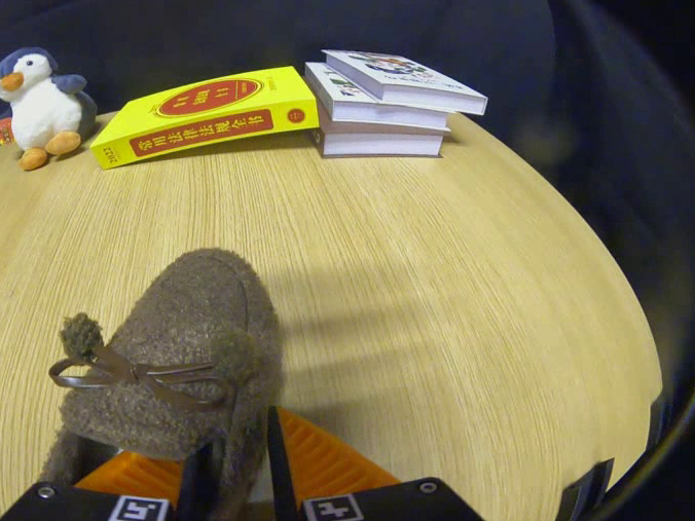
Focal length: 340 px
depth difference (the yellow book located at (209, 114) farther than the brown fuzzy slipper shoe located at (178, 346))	18.6 cm
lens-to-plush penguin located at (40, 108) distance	27.5 cm
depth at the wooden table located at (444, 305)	23.9 cm
